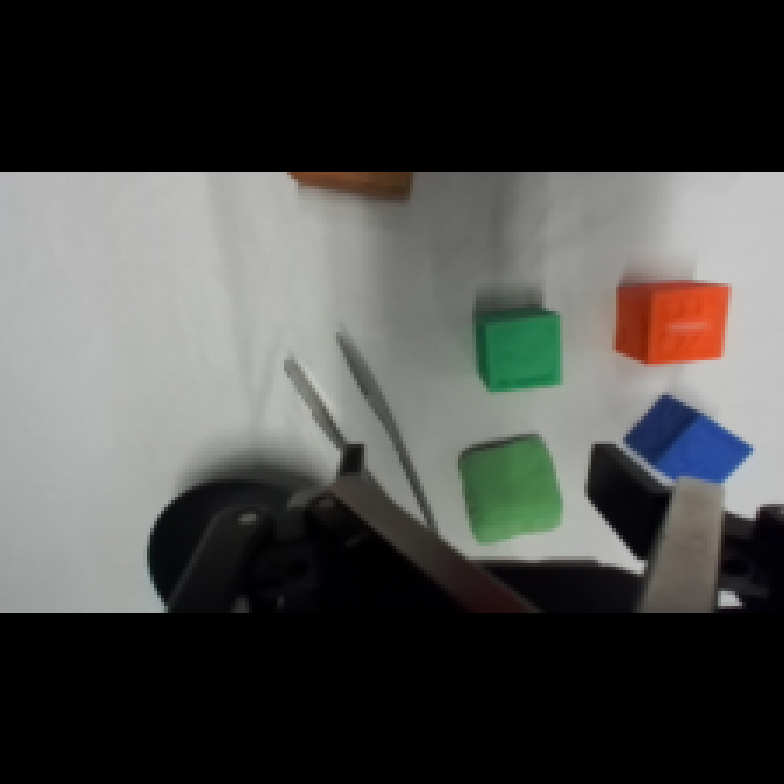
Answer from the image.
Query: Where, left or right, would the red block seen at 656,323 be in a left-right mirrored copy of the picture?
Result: left
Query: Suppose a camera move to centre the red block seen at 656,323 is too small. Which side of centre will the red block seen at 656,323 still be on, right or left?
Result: right
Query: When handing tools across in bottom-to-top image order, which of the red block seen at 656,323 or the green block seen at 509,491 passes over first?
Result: the green block
